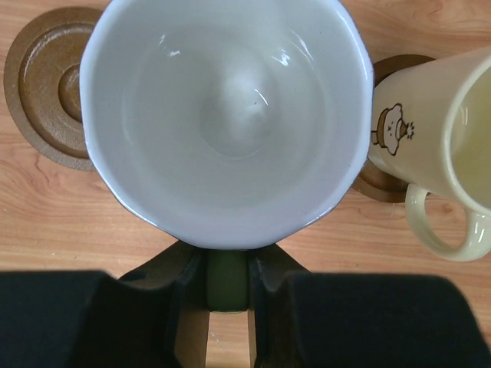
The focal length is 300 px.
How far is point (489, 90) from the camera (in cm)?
20.8
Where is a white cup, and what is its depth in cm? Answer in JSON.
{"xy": [227, 109], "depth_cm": 11.5}
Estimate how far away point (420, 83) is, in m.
0.156
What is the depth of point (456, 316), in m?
0.031
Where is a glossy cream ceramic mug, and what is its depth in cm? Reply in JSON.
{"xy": [432, 116], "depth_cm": 13.7}
